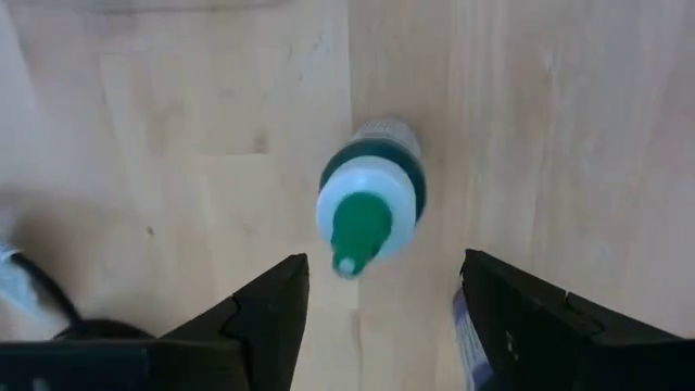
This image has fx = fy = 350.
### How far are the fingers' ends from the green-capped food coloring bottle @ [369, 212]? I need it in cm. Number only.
2.2

